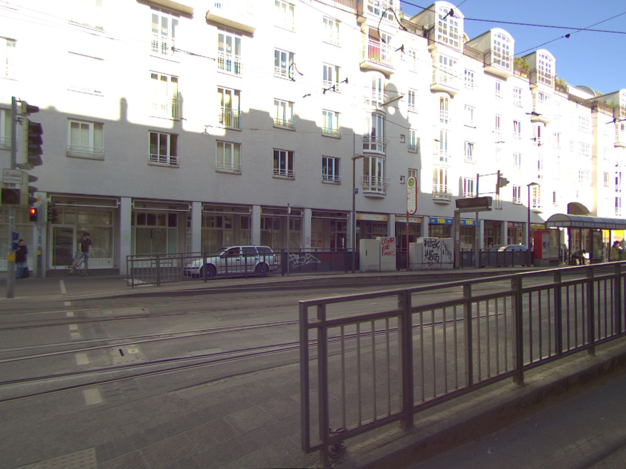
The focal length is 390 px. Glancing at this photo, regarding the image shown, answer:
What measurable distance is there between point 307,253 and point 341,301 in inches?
202

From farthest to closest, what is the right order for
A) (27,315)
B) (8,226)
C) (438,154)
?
(438,154), (8,226), (27,315)

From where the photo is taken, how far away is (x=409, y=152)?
27.6m

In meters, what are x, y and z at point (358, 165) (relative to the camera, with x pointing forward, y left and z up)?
(24.96, -2.93, 4.29)

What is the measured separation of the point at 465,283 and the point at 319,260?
5207 mm

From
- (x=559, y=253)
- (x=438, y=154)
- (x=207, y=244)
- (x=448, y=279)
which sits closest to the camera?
(x=448, y=279)

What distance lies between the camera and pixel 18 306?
8.48m

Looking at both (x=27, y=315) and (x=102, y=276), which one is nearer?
(x=27, y=315)

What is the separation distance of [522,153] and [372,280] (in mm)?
28913

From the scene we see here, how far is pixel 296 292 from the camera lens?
10867 millimetres

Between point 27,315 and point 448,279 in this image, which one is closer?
point 27,315

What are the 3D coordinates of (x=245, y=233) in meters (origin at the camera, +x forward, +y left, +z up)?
(23.76, 4.17, 0.09)

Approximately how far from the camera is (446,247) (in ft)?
59.2

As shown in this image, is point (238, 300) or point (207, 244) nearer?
point (238, 300)

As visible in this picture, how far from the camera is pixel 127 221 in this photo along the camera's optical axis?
57.4 ft

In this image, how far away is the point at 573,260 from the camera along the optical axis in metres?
21.3

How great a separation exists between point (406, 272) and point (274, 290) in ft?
18.5

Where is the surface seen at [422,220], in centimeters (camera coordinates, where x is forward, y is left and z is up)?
(2829, -796, 98)

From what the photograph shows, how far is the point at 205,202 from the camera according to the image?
2257 cm

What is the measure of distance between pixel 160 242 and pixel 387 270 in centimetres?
1338

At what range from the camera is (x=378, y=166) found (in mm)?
25708

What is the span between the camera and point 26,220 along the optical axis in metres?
18.2

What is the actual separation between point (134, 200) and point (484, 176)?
26777 millimetres
